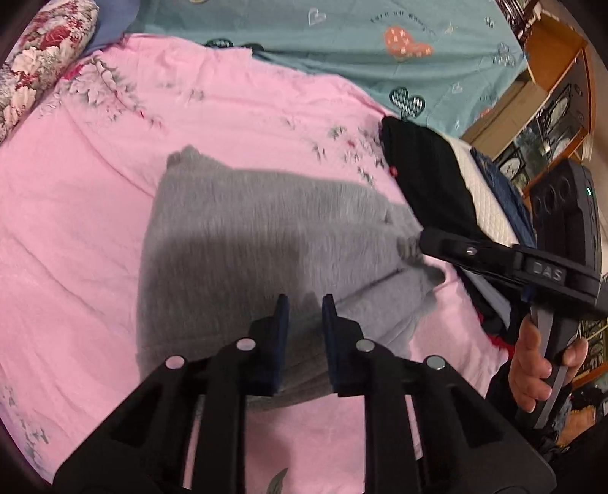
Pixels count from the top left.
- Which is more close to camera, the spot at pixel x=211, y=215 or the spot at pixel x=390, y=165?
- The spot at pixel x=211, y=215
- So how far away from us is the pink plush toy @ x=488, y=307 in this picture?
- No pink plush toy in view
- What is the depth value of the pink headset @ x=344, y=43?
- No pink headset in this image
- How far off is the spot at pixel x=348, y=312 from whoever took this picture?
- 134 mm
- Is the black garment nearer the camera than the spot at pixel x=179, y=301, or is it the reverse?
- The spot at pixel x=179, y=301
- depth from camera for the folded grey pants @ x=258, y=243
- 143 mm
